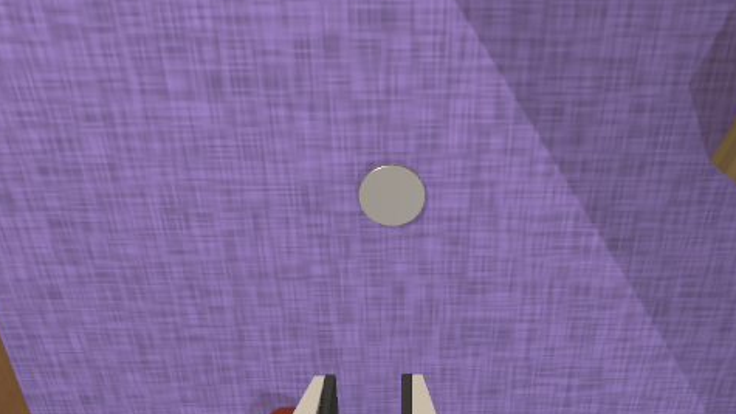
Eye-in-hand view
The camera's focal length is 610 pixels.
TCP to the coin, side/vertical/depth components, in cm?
0.3 right, 0.9 up and 10.0 forward
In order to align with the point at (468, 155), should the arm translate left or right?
right
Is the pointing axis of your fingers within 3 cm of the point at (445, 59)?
No
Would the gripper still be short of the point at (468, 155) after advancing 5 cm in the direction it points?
Yes
